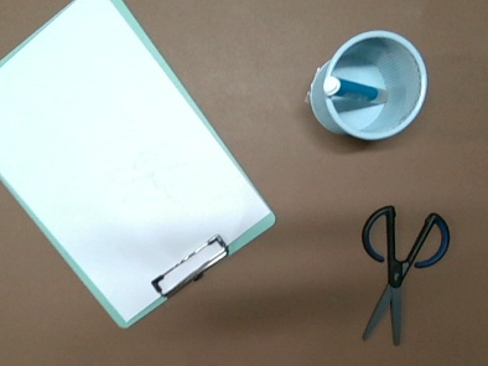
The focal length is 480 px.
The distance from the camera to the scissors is 0.544 m.
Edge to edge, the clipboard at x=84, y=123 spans 0.307 m.
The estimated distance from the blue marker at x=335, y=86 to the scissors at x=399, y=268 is 0.239 m.
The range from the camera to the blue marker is 0.393 m.
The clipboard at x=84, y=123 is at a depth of 0.513 m.
